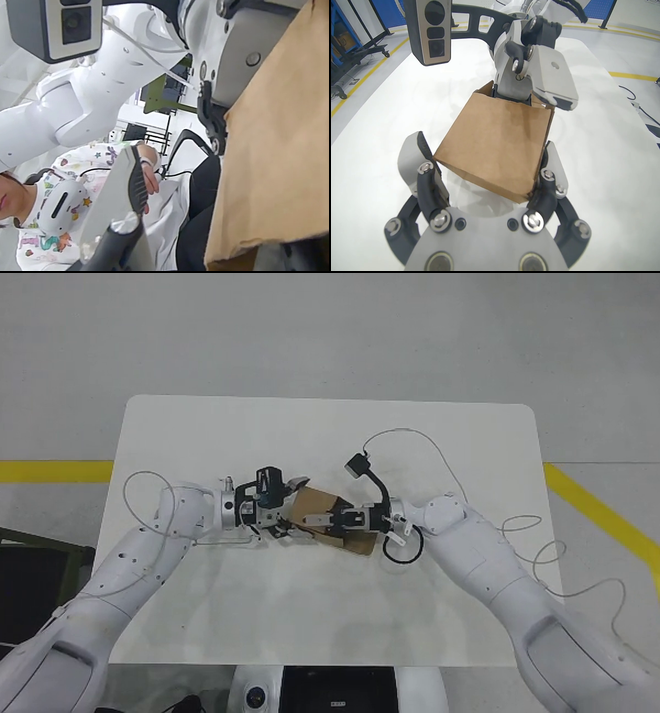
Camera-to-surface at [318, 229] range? 57 mm.
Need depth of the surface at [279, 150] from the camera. 80 mm.
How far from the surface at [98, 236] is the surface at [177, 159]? 979 mm.
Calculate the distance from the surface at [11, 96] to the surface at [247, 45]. 6563 mm.
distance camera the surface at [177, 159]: 1067 mm.
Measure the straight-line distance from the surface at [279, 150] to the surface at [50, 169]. 991 mm.
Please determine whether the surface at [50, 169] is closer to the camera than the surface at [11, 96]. Yes.
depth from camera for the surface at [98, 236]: 92 mm.
